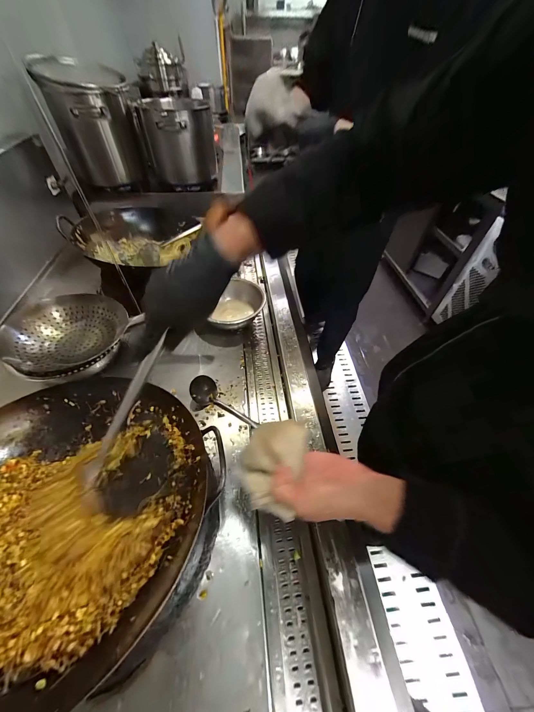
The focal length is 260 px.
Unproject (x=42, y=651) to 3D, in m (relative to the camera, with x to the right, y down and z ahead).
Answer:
(-0.238, 0.313, 0.273)

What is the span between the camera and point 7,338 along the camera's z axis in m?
0.535

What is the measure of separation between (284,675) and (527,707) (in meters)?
1.055

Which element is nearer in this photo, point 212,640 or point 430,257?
point 212,640

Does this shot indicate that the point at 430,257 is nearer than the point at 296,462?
No

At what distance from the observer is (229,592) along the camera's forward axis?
411mm

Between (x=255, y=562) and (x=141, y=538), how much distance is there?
0.677 ft

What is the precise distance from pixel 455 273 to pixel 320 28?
1.334 m

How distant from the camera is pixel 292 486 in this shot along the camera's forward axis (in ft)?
0.925

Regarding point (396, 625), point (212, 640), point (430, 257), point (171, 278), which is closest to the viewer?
point (171, 278)

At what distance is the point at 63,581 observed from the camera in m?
0.313

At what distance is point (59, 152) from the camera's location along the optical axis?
892 millimetres

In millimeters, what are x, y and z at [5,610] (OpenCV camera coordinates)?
(-303, 295, 298)

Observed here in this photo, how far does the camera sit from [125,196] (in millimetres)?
1108

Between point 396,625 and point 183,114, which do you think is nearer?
point 396,625

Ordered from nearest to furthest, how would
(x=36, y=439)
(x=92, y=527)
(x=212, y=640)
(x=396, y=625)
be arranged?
(x=92, y=527) < (x=212, y=640) < (x=36, y=439) < (x=396, y=625)

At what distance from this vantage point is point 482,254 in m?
1.333

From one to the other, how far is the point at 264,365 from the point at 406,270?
1816 mm

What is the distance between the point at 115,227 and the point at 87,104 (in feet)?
1.414

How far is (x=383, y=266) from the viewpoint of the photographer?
1.874 metres

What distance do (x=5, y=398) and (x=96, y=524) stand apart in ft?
1.625

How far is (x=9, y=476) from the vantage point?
40.1 cm

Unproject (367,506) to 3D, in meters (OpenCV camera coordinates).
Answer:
(0.107, 0.159, 0.273)
